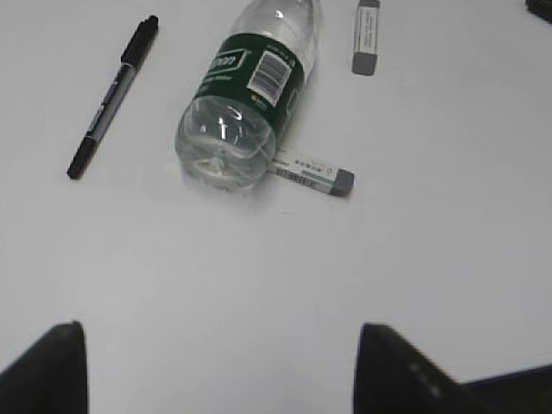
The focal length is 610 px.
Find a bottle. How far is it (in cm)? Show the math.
Pixel: (237, 114)
Edge pixels: (217, 54), (298, 94)
Size in the image = sqrt((298 - 217)^2 + (94 - 54)^2) = 90 px
Real size: about 5.4 cm
Depth = focal length * real size / size in the image = 610 * 5.4 / 90 = 36.6 cm
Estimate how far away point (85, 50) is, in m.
0.434
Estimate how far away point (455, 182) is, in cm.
38.9
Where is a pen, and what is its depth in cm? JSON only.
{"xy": [140, 44], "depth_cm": 42.7}
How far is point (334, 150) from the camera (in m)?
0.400
